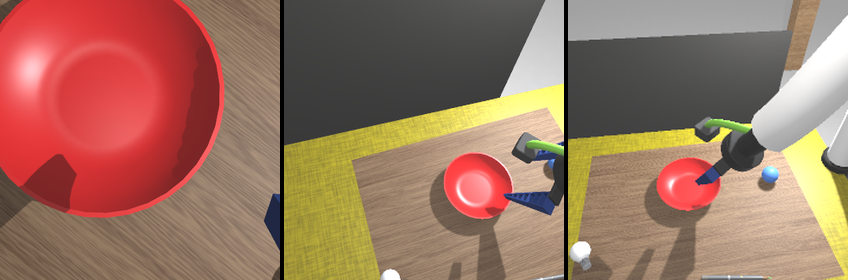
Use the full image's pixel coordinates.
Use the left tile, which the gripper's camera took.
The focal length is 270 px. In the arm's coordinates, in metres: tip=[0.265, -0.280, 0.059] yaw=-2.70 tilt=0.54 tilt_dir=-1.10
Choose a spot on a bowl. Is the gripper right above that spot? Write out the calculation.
Bowl: pixel (100, 101)
Going straight down, the gripper lands at: (132, 177)
Gap right in the picture ≈ -0.025 m
Gap up in the picture ≈ 0.055 m
Picture right, in the arm's axes = (cos(yaw), sin(yaw)) = (cos(-2.70), sin(-2.70)) = (-0.904, -0.427)
Picture up, in the arm's axes = (-sin(yaw), cos(yaw)) = (0.427, -0.904)
Move = gap right × picture right + gap up × picture up = -0.025 × (-0.904, -0.427) + 0.055 × (0.427, -0.904) = (0.046, -0.039) m
Target = tip + move = (0.265, -0.280) + (0.046, -0.039) = (0.311, -0.319) m
Distance to move = √(0.046² + (-0.039)²) = 0.060 m
Lined up (within 0.02 m)? 0.060 ≥ 0.02, so no
